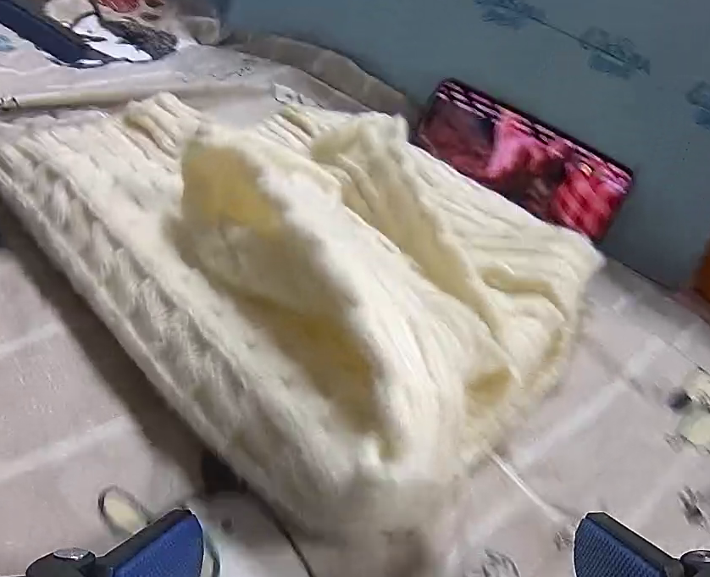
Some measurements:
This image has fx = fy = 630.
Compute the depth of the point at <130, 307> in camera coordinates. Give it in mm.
193 millimeters
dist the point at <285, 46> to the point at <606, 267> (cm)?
32.2 centimeters
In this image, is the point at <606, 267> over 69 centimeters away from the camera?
no
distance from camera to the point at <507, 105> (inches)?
17.3 inches
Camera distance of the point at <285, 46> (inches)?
20.5 inches
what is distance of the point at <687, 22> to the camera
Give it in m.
0.368 meters
